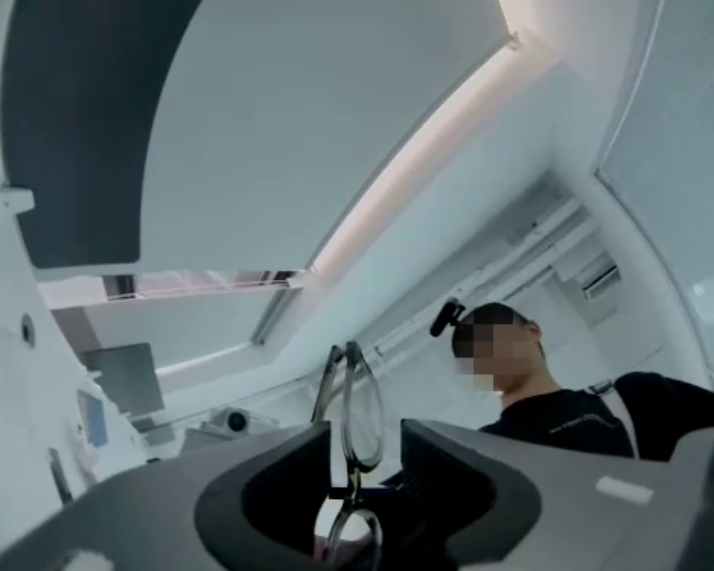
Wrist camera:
The surface at (206, 378) and the surface at (405, 143) sit about 1.69 m from each other.
The surface at (448, 264) and the surface at (509, 213) sit about 0.66 m from each other.
The surface at (226, 229) and the surface at (305, 195) sit about 0.29 m from each other.
Looking through the camera, the surface at (405, 143) is about 0.78 m away.
